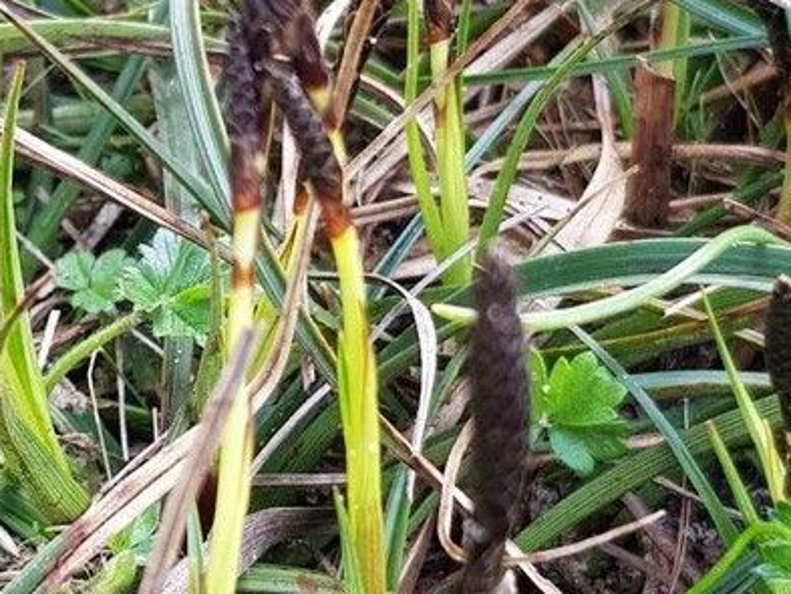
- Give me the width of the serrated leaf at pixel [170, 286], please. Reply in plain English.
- It measures about 0.011 m.
